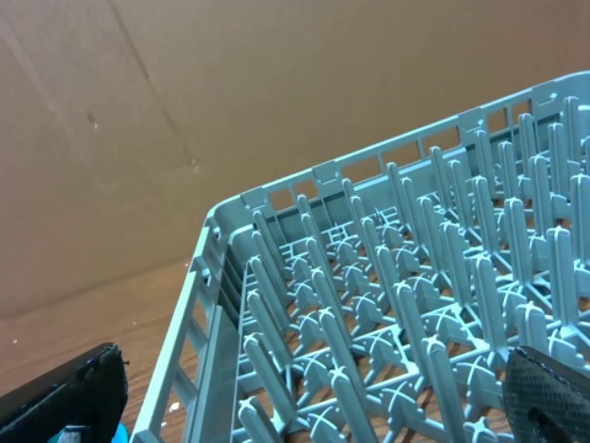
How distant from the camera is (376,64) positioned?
548mm

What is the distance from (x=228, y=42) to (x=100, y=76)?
181 mm

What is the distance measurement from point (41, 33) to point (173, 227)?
310mm

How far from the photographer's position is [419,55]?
0.543m

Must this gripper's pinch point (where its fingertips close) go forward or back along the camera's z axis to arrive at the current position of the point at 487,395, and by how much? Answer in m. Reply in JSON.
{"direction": "forward", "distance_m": 0.158}

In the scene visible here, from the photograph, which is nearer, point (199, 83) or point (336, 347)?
point (336, 347)

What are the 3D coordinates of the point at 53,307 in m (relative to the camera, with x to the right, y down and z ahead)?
(-0.403, 0.143, 0.682)

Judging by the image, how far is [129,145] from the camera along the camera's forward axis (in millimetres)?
590

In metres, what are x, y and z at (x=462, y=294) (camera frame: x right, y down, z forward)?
(0.139, 0.060, 0.323)

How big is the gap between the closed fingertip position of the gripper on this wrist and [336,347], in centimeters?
18.4

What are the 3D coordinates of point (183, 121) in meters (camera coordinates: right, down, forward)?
(-0.158, -0.143, 0.576)

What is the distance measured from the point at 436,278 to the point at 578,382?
1.059ft

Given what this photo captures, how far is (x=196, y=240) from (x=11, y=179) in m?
0.282

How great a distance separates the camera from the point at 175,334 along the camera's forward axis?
0.940 feet

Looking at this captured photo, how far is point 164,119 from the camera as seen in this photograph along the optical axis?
22.63 inches

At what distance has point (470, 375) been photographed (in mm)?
258

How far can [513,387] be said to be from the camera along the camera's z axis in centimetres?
8.9

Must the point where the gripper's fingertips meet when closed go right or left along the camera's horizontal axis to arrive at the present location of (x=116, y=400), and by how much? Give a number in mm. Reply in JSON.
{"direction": "left", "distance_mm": 45}

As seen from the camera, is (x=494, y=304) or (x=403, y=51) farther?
(x=403, y=51)

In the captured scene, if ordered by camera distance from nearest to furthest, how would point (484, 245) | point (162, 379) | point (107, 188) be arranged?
point (162, 379), point (484, 245), point (107, 188)

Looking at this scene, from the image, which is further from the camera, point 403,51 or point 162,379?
point 403,51

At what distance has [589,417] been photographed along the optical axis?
0.064 metres

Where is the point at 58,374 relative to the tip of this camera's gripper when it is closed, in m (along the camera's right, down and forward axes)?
(-0.049, -0.006, -0.018)

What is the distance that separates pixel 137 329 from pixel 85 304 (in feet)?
0.584

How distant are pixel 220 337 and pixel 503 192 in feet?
1.146

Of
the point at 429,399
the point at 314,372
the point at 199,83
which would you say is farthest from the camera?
the point at 199,83

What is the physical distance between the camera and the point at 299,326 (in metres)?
0.359
